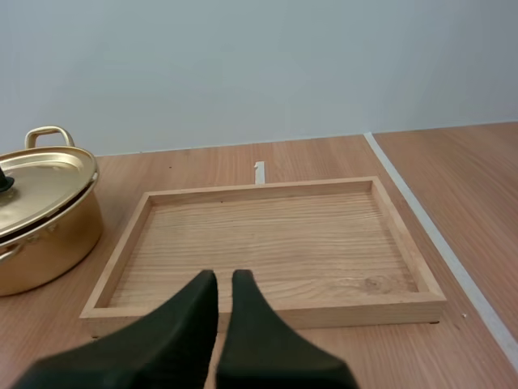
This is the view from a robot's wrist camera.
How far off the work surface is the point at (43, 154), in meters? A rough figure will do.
roughly 0.07 meters
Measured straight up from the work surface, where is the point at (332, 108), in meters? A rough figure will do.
roughly 0.05 meters
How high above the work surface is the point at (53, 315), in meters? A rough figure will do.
roughly 0.00 meters
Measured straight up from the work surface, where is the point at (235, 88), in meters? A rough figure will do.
roughly 0.09 meters
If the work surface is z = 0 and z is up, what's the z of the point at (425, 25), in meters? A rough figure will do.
roughly 0.14 meters
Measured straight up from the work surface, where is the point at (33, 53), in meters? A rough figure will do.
roughly 0.16 meters
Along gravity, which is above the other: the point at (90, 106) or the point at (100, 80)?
the point at (100, 80)
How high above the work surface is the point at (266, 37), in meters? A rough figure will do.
roughly 0.15 meters
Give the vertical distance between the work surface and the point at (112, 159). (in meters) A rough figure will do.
roughly 0.00 meters
